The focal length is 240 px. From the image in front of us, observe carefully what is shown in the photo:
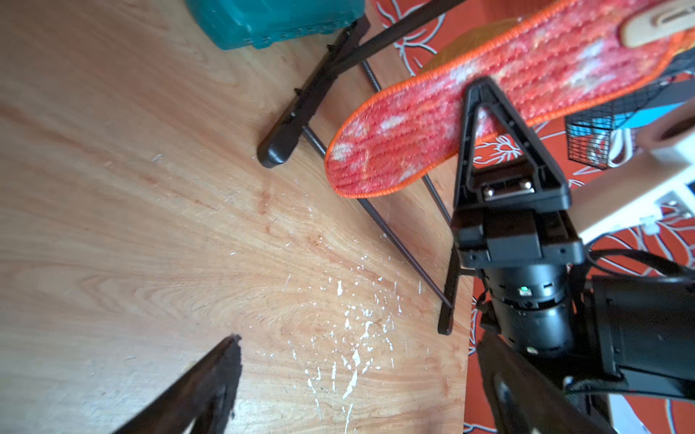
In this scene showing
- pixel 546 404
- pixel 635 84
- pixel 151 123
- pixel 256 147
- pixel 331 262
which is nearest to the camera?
pixel 546 404

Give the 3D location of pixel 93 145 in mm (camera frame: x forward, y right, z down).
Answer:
(181, -193, -45)

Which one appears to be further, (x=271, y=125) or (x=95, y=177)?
(x=271, y=125)

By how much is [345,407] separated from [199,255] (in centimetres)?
29.4

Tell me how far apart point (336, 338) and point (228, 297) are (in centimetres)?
17.2

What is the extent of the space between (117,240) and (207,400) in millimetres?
177

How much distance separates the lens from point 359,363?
1.255ft

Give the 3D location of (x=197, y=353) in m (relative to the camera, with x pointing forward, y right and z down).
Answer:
(0.222, -0.142, 0.123)

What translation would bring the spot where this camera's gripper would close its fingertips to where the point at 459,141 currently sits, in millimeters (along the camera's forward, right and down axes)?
(74, 75, -95)

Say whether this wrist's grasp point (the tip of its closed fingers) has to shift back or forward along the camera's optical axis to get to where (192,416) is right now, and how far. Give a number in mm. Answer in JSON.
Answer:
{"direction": "back", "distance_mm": 25}

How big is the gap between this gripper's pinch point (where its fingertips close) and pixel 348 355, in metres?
0.31

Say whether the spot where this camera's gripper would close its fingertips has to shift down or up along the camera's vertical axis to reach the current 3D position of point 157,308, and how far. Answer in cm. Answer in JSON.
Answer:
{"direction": "down", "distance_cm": 2.7}

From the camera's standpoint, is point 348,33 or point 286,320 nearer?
point 286,320

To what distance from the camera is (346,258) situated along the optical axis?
37.6cm

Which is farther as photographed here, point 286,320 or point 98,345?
point 286,320

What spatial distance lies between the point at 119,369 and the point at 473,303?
860 mm

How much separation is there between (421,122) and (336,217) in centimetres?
20.5

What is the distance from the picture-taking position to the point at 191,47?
23.3 cm

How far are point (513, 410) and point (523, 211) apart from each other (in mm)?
119

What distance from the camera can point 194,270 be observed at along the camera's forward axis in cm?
22.5

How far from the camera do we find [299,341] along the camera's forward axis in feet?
0.99

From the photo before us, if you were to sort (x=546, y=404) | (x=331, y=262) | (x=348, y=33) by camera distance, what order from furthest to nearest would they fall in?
(x=348, y=33)
(x=331, y=262)
(x=546, y=404)

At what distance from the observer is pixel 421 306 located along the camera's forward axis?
54.4 cm

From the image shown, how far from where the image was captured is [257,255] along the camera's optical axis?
26.9 centimetres

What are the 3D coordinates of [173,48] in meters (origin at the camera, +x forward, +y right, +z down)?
(0.222, -0.163, -0.138)

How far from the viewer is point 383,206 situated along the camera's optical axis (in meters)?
0.46

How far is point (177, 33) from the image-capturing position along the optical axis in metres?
0.23
